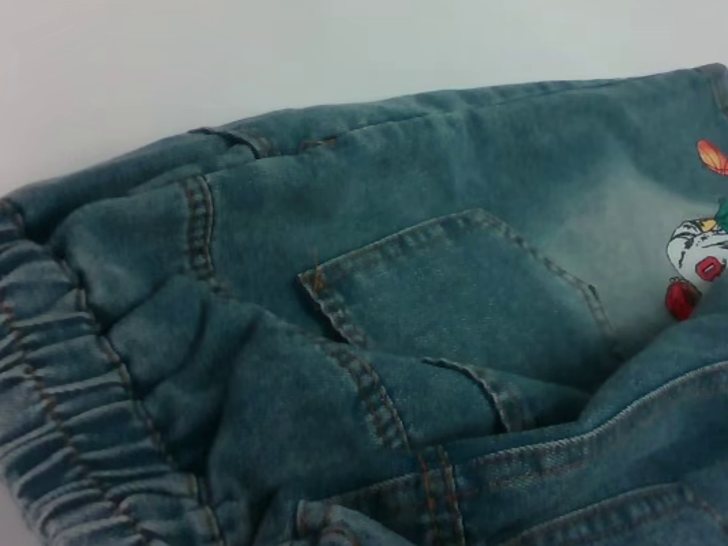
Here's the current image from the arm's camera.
**What's the camera depth reading for the surface at 573,232?
(a) 7.1 inches
(b) 15.6 inches
(c) 3.3 inches
(d) 1.5 inches**
(b) 15.6 inches

**I need to know which of the surface at 206,415 and the surface at 128,68 is farther from the camera.
(a) the surface at 206,415
(b) the surface at 128,68**
(b) the surface at 128,68

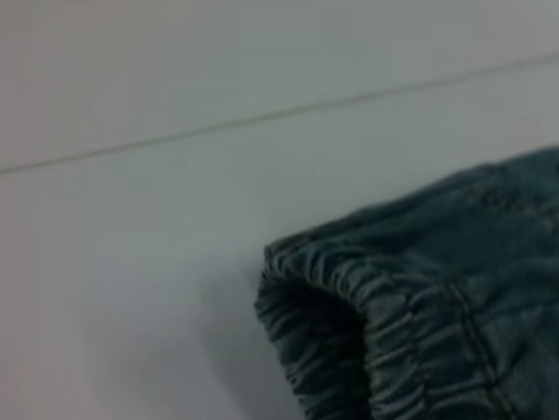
**What's the camera depth reading for the surface at 101,194?
(a) 13.0 inches
(b) 21.8 inches
(c) 36.6 inches**
(a) 13.0 inches

**I need to know which of the surface at 383,55 and the surface at 390,173 is farther from the camera.
(a) the surface at 390,173
(b) the surface at 383,55**
(b) the surface at 383,55

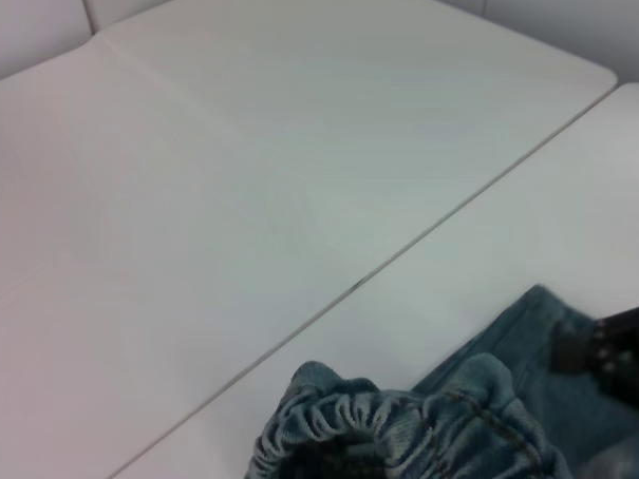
**What's the camera depth reading for the surface at 120,325?
(a) 21.6 inches
(b) 10.0 inches**
(a) 21.6 inches

**I need to know which of the surface at 96,14 and the surface at 520,390 is farther from the camera.
(a) the surface at 96,14
(b) the surface at 520,390**
(a) the surface at 96,14

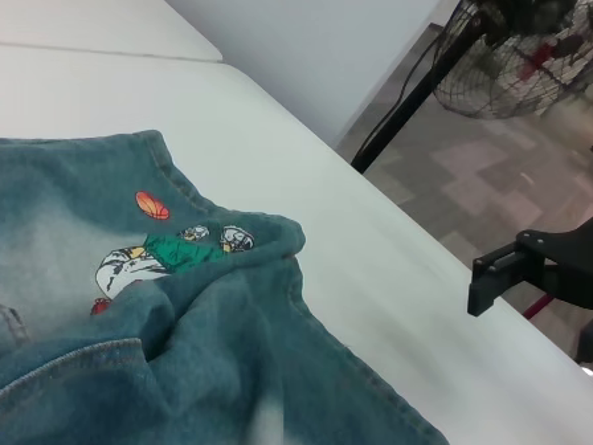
**What's the camera depth reading for the surface at 168,366?
(a) 6.7 inches
(b) 13.8 inches
(c) 3.2 inches**
(b) 13.8 inches

**I need to know which of the surface at 223,309 and the surface at 324,90 is farther from the camera.
(a) the surface at 324,90
(b) the surface at 223,309**
(a) the surface at 324,90

